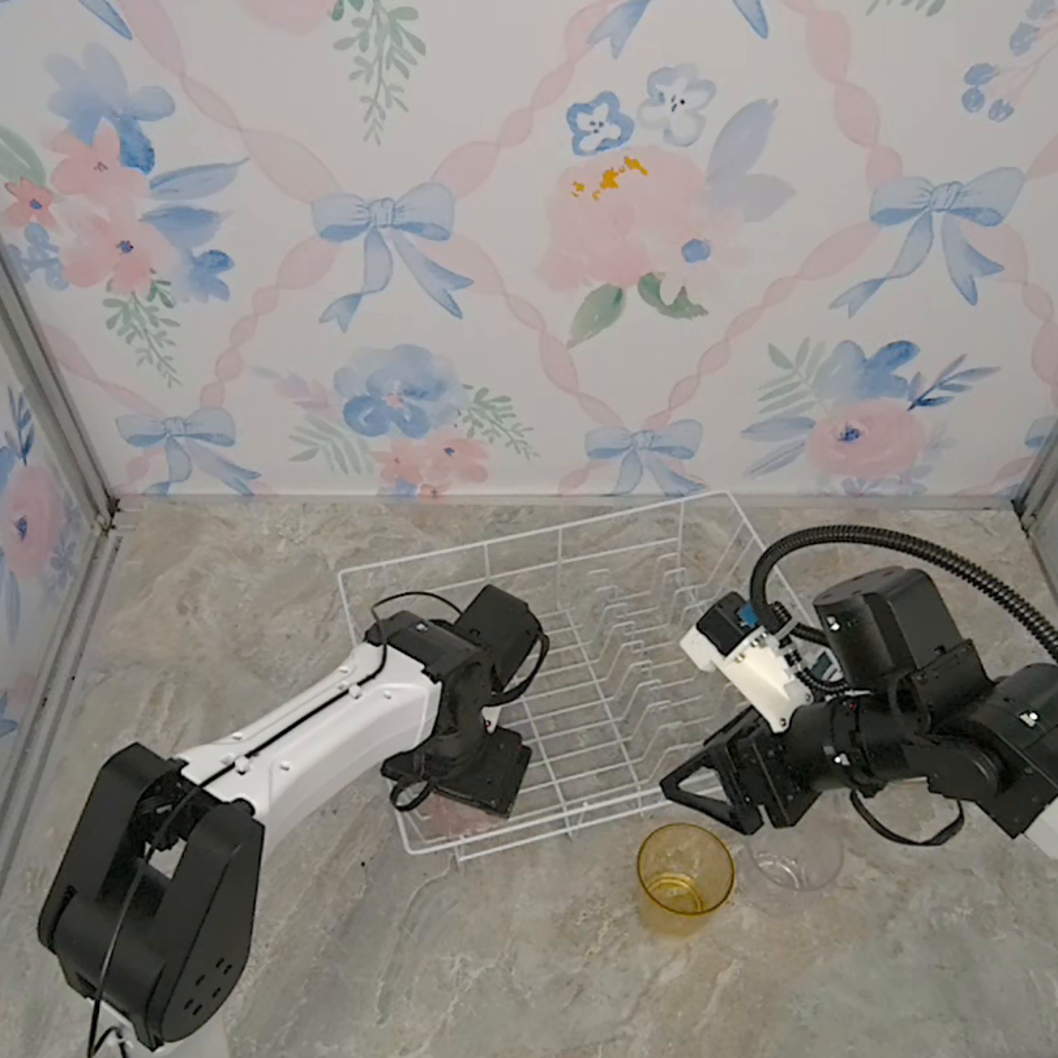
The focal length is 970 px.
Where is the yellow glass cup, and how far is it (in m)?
(684, 873), 0.912 m
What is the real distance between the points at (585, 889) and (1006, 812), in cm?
47.5
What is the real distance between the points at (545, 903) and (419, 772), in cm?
20.3
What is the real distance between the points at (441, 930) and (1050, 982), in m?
0.544
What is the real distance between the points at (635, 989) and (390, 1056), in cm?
21.9
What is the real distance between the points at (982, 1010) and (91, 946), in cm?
74.4
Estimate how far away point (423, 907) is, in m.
0.906
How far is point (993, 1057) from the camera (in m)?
0.827
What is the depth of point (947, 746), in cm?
51.7
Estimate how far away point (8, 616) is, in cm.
106.6
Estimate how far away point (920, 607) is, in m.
0.554
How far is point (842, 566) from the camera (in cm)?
117.3
